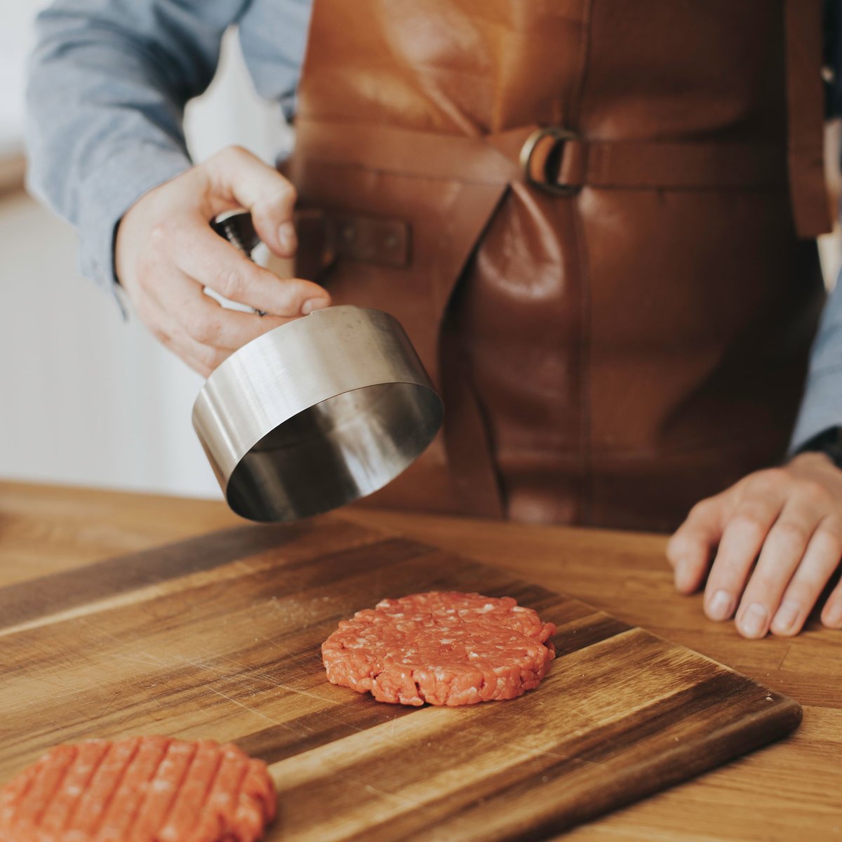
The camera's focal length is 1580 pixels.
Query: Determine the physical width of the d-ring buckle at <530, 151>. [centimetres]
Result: 3.8 cm
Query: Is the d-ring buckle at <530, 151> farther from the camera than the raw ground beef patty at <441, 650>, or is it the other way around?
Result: the d-ring buckle
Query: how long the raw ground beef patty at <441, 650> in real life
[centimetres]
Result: 10.4 cm
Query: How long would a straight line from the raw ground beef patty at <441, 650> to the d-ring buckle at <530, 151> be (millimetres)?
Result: 314 mm
